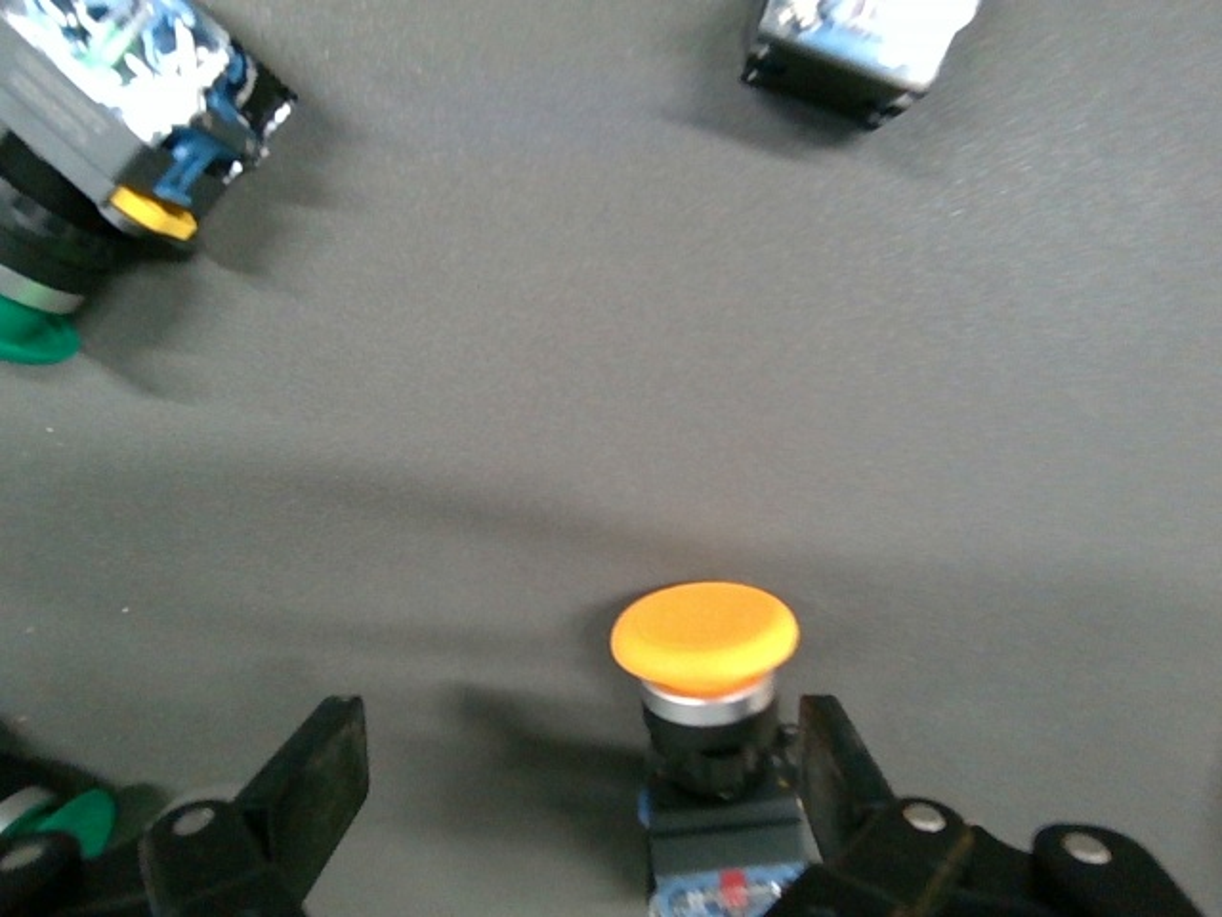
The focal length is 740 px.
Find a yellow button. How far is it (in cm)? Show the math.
Position in the image: (694, 639)
Opposite edges: (611, 639), (797, 639)
Size in pixels = 797 - 611 = 186 px
Physical size ≈ 4.0 cm
Distance = focal length × physical size / size in pixels = 740 × 4.0 / 186 = 15.9 cm
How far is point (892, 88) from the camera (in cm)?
13.5
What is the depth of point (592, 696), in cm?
18.1
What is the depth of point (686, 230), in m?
0.16
